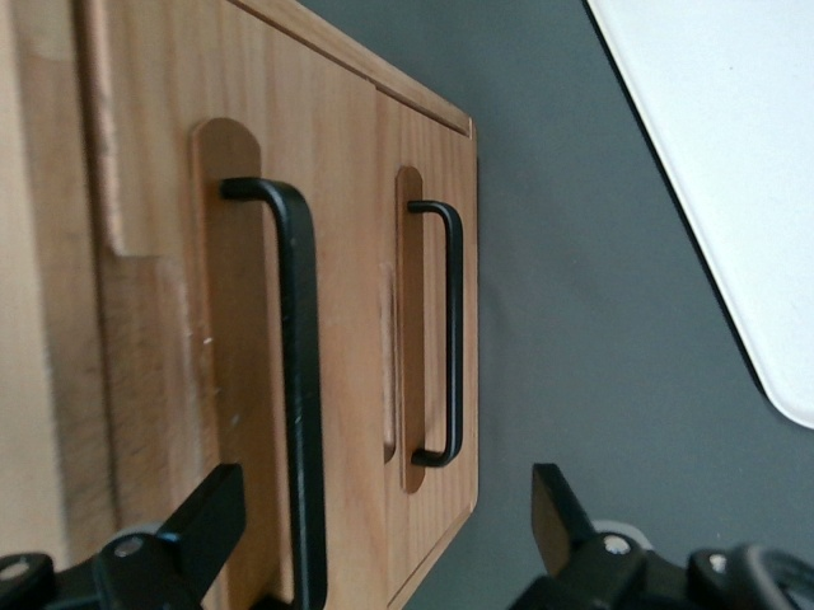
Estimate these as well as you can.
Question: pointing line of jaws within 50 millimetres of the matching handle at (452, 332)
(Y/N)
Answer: Y.

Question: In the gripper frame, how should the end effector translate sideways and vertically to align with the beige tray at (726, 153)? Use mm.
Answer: 220 millimetres right, 133 millimetres up.

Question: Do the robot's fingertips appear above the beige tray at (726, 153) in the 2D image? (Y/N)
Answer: N.

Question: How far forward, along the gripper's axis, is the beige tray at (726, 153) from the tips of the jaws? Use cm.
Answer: Around 19.2 centimetres.

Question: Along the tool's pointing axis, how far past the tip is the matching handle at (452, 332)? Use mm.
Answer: Around 156 millimetres.

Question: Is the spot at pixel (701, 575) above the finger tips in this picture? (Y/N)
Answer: N.

